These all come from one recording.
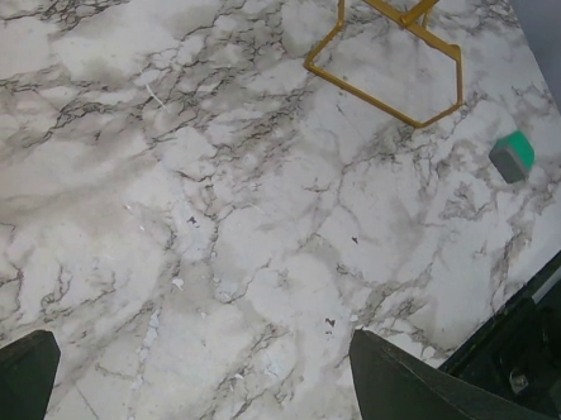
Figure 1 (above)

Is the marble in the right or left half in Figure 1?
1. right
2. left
2
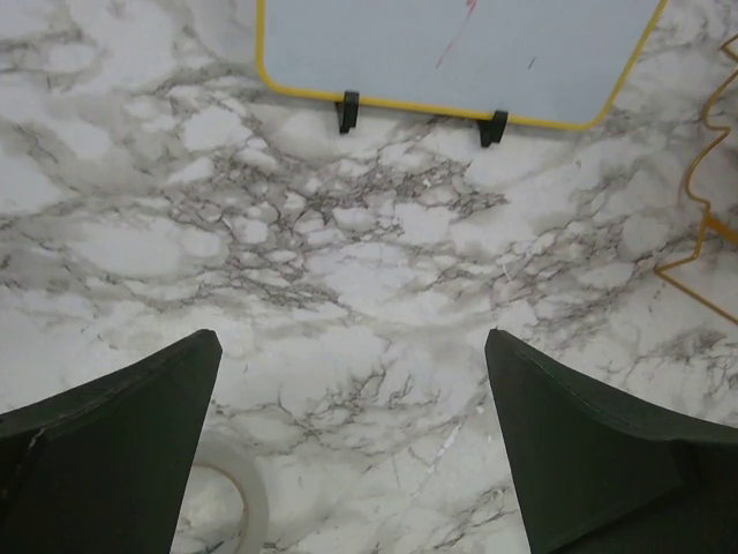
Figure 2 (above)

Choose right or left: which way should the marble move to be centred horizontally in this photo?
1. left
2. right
2
